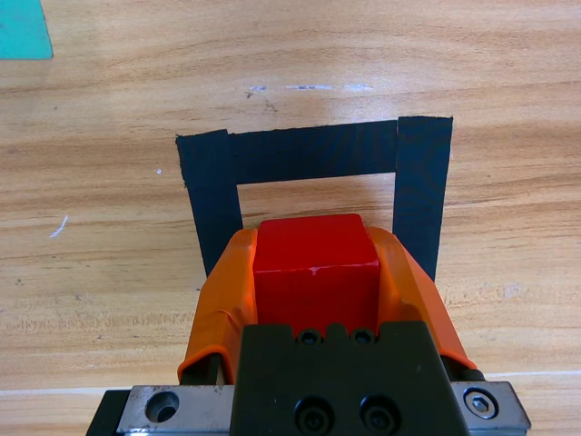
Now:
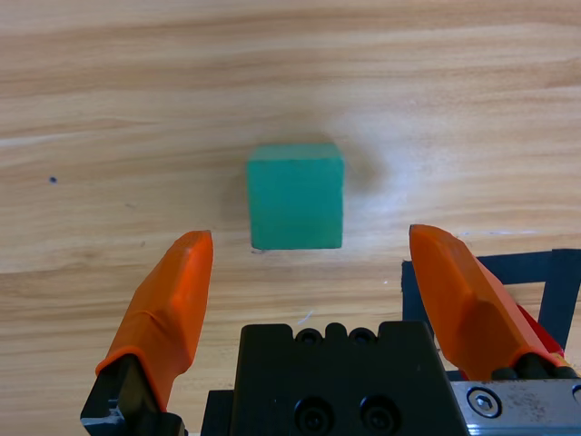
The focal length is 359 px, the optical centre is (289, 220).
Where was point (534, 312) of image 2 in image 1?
[385, 222]
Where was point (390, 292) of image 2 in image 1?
[170, 187]
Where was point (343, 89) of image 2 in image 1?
out of view
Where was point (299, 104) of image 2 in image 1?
out of view
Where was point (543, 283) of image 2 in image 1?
[392, 175]
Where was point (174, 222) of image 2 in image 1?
out of view
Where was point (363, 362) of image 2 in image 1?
on the gripper
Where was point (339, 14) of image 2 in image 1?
out of view
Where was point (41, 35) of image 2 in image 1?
out of view
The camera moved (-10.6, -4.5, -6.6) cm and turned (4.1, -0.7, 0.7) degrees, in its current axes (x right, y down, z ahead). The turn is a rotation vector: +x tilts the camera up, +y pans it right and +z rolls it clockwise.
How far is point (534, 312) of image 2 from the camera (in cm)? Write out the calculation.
Match in image 1: (385, 222)
Lens distortion: small
Corrected for the turn = (385, 222) rotated by (-4.1, 0.7, -0.7) degrees = (390, 247)
Parallax in x = 390 - 534 = -144 px
Pixels from centre = 390 - 289 = 101 px
Depth = (focal length × move right - pixels from centre × move ahead) / parallax = (359 × (-10.6) - 101 × (-6.6)) / (-144) = (-3805.4 - (-666.6)) / (-144) = -3138.8 / (-144) = 21.8 cm
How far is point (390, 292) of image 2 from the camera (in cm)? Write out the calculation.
Match in image 1: (170, 187)
Lens distortion: small
Corrected for the turn = (170, 187) rotated by (-4.1, 0.7, -0.7) degrees = (175, 214)
Parallax in x = 175 - 390 = -215 px
Pixels from centre = 175 - 289 = -114 px
Depth = (focal length × move right - pixels from centre × move ahead) / parallax = (359 × (-10.6) - (-114) × (-6.6)) / (-215) = (-3805.4 - 752.4) / (-215) = -4557.8 / (-215) = 21.2 cm
